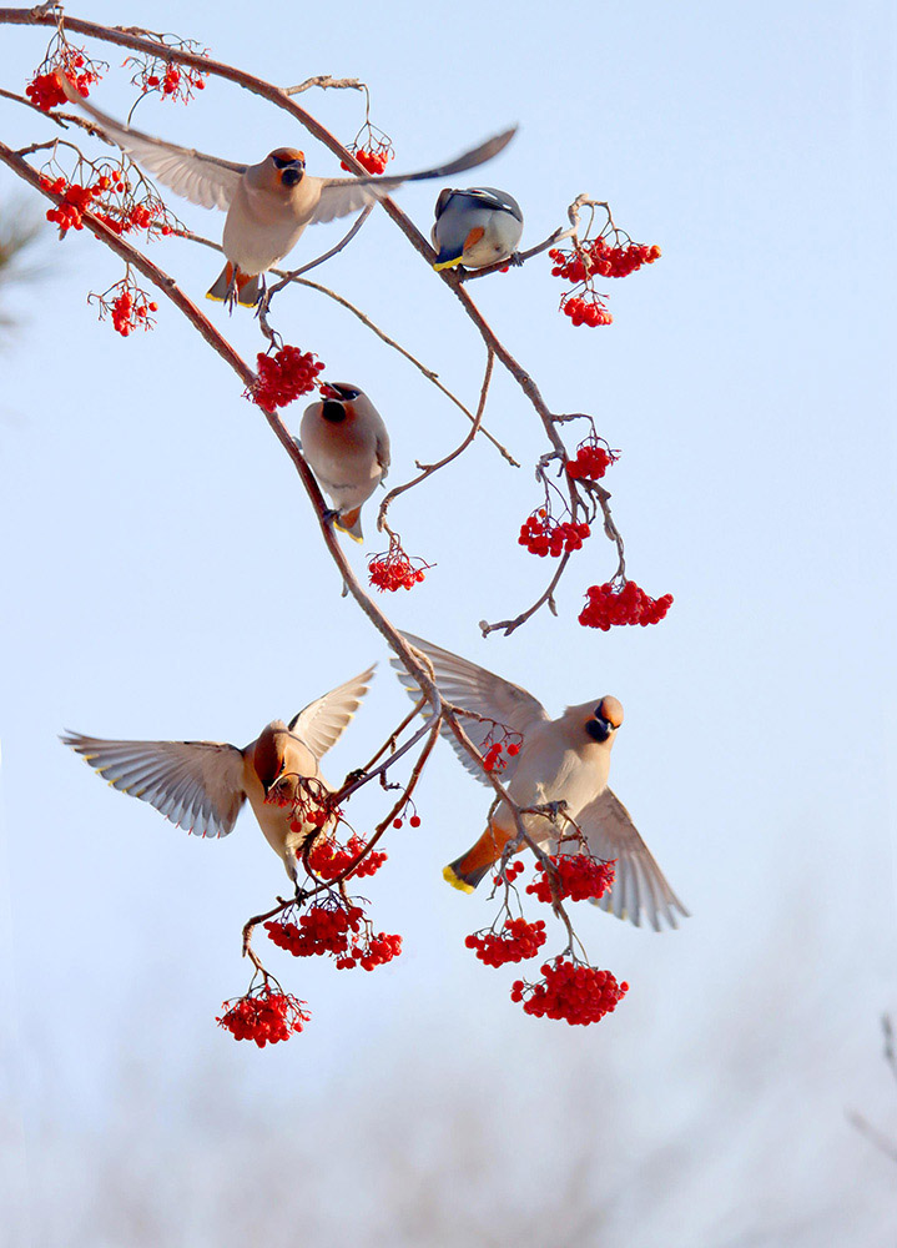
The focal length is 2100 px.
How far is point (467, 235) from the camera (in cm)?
138.9
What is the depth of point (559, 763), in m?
1.470
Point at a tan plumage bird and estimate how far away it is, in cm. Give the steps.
Location: (262, 195)
Opposite edges: (71, 101), (490, 157)
Apparent span = sqrt((490 - 71)^2 + (157 - 101)^2) = 423 px
Real span ≈ 28.6 cm
Depth = focal length * real span / apparent span = 2100 * 28.6 / 423 = 142.0 cm
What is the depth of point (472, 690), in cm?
161.1
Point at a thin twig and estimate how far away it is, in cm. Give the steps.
Location: (448, 457)
Opposite edges: (378, 528), (494, 356)
Apparent span = sqrt((494 - 378)^2 + (528 - 356)^2) = 207 px
Real span ≈ 13.0 cm
Depth = focal length * real span / apparent span = 2100 * 13.0 / 207 = 131.9 cm
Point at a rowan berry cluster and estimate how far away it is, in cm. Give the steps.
Location: (106, 201)
Opposite edges: (41, 186), (176, 219)
Apparent span = sqrt((176 - 41)^2 + (219 - 186)^2) = 139 px
Real span ≈ 9.9 cm
Depth = focal length * real span / apparent span = 2100 * 9.9 / 139 = 149.6 cm
